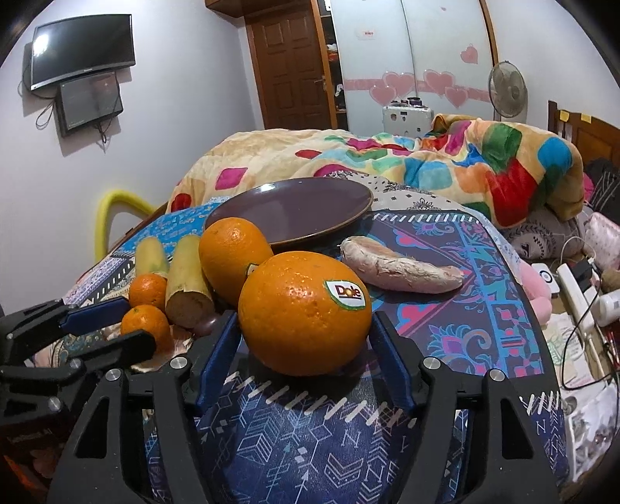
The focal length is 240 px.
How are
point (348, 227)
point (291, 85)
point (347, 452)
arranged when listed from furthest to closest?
point (291, 85), point (348, 227), point (347, 452)

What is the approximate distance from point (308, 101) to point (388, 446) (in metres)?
2.754

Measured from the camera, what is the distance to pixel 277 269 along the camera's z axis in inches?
4.18

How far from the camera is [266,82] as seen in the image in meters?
2.154

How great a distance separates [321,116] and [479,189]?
7.610 ft

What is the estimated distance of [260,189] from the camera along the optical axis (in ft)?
1.104

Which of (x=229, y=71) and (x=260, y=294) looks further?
(x=229, y=71)

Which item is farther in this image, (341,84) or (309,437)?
(341,84)

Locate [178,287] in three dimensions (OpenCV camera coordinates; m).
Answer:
(-0.075, 0.019, 0.131)

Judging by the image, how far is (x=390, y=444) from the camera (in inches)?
2.99

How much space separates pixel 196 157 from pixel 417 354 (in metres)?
1.970

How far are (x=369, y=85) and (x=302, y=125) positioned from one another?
101.1 centimetres

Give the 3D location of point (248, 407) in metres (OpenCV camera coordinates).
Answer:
(-0.027, 0.074, 0.100)

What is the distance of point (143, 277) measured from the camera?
14.5 cm

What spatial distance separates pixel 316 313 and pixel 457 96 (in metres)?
2.186

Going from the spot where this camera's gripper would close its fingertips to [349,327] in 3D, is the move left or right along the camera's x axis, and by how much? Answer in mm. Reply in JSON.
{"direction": "right", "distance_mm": 17}

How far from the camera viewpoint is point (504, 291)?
12.8cm

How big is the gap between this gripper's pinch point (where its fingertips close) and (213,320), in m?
0.057

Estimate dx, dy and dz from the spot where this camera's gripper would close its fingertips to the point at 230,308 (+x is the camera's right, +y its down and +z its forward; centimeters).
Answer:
(-4.9, -0.3, 2.3)

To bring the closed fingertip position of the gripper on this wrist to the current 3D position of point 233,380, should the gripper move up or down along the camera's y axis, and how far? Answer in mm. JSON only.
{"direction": "down", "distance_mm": 30}

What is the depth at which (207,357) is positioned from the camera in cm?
7.6

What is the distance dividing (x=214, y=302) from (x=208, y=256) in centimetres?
3.0

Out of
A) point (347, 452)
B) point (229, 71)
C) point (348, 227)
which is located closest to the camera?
point (347, 452)

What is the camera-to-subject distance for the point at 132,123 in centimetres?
99.7

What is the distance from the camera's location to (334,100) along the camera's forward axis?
1.686m

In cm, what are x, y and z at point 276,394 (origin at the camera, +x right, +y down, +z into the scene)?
(-1.3, 6.9, 10.6)

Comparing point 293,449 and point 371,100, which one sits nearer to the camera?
point 293,449
